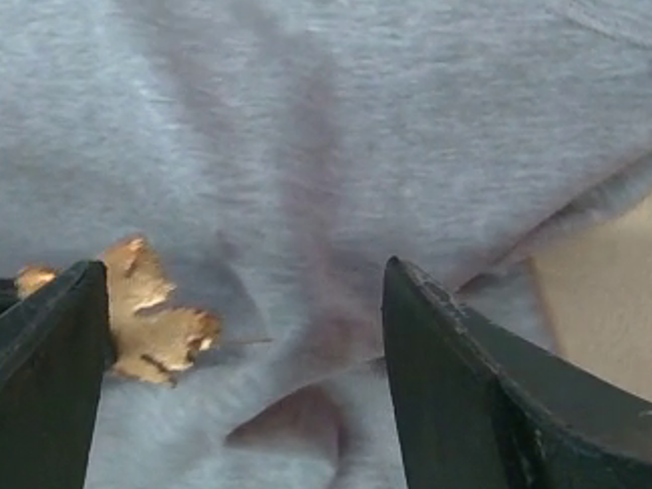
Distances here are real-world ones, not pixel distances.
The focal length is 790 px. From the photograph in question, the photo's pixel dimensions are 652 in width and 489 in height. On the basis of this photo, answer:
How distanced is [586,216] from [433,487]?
0.104 m

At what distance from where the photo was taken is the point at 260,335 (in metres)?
0.233

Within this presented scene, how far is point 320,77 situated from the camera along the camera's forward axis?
0.703 ft

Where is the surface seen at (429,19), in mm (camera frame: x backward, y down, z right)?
(-201, -57, 26)

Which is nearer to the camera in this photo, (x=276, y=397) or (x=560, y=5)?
(x=560, y=5)

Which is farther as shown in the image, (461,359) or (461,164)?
(461,164)

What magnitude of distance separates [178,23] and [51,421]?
0.150 meters

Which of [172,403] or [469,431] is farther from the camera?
[172,403]

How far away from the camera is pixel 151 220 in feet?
0.789

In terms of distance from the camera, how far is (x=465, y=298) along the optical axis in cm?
21.0

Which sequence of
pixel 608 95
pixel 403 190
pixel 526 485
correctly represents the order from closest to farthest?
pixel 526 485, pixel 608 95, pixel 403 190

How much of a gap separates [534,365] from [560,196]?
10.8 cm

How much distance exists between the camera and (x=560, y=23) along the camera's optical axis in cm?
19.1

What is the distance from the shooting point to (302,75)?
0.708 feet

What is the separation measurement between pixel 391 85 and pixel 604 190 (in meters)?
0.058

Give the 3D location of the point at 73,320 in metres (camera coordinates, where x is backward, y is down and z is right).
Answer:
(-0.119, 0.012, -0.039)

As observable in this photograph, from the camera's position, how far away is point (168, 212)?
238 millimetres

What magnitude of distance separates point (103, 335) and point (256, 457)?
0.359ft

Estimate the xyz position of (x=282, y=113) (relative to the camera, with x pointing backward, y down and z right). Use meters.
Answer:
(-0.220, -0.037, -0.012)

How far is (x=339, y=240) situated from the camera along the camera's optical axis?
22.0 centimetres

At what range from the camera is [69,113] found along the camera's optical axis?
24.6 cm

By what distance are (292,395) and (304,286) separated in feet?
0.106

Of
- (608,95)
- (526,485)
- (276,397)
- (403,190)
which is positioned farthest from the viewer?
(276,397)
